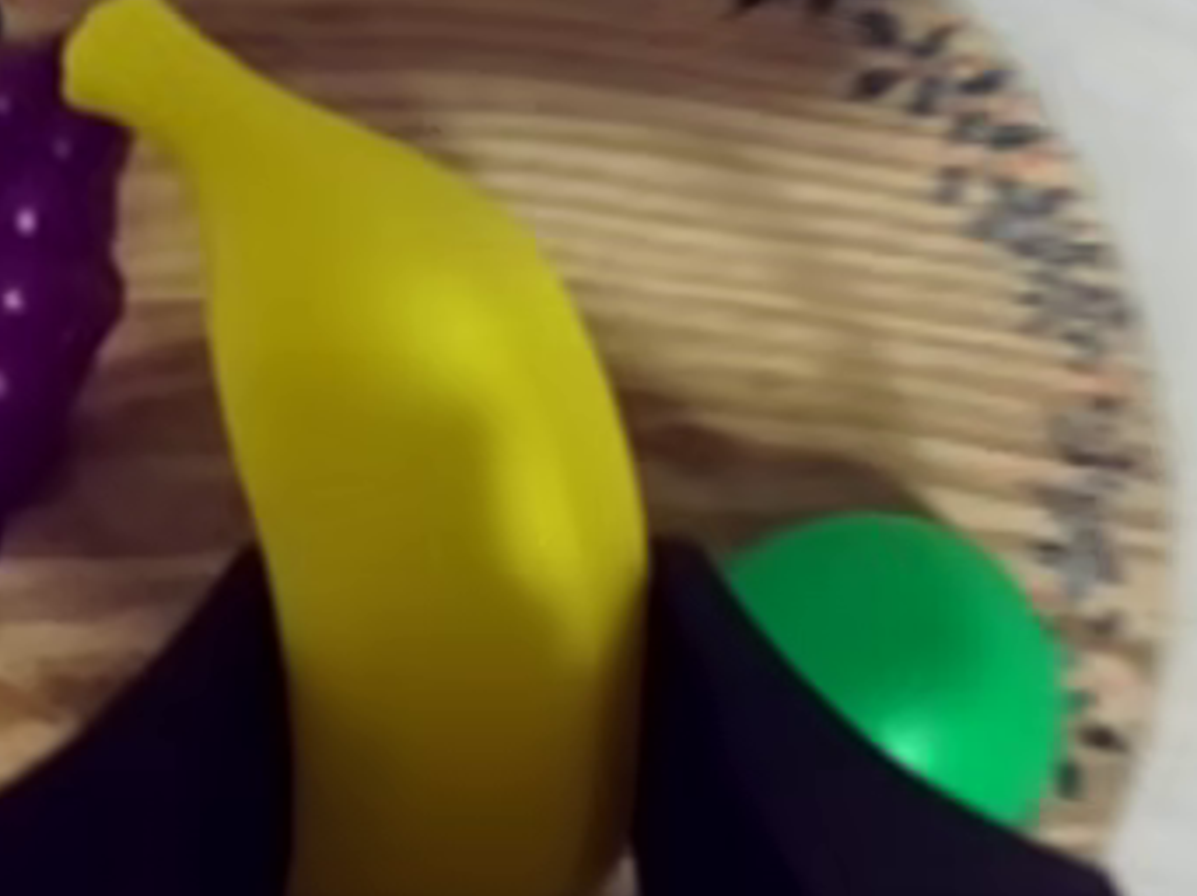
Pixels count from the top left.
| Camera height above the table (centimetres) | 24.4 |
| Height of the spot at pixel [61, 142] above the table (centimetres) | 2.8 |
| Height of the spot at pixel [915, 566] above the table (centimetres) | 5.4 |
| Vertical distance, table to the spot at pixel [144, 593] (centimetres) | 0.0 |
